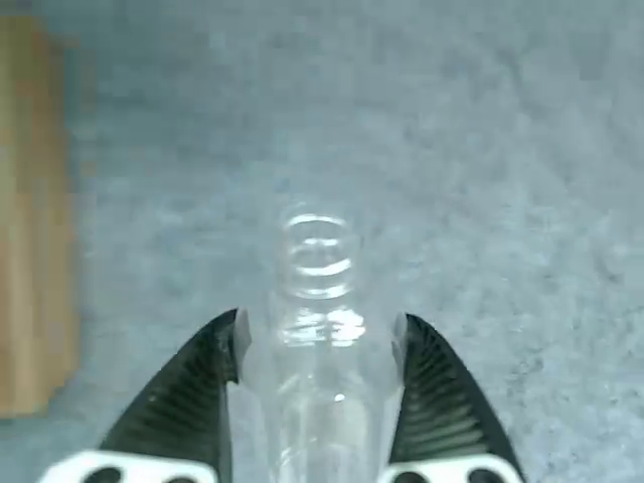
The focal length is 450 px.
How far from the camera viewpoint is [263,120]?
19.7 centimetres

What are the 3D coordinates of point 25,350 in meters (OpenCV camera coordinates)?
(-0.120, 0.043, 0.178)

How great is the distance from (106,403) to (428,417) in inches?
7.69

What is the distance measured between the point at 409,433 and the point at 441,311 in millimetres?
141

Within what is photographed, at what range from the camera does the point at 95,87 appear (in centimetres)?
19.1

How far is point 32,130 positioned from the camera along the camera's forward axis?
175 mm

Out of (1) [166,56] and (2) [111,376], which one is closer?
(1) [166,56]

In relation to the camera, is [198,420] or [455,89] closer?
[198,420]

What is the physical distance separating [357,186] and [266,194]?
0.136 feet

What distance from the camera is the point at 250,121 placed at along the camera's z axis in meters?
0.197

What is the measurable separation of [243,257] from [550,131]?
15.0cm

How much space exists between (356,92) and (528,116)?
0.077 m

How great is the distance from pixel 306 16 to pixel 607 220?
16.5cm

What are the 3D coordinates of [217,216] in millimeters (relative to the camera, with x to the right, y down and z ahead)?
(-52, -11, 206)

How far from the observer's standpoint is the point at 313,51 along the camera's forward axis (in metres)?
0.192

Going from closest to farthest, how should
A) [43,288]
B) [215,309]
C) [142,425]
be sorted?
1. [142,425]
2. [43,288]
3. [215,309]

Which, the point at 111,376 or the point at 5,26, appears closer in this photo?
the point at 5,26

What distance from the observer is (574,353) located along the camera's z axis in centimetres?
22.9

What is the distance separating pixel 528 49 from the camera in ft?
0.640

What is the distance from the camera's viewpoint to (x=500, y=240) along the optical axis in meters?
0.214

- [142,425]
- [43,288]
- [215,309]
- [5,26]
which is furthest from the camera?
[215,309]

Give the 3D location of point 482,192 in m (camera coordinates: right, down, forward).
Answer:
(0.069, -0.023, 0.208)

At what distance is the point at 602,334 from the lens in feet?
0.748
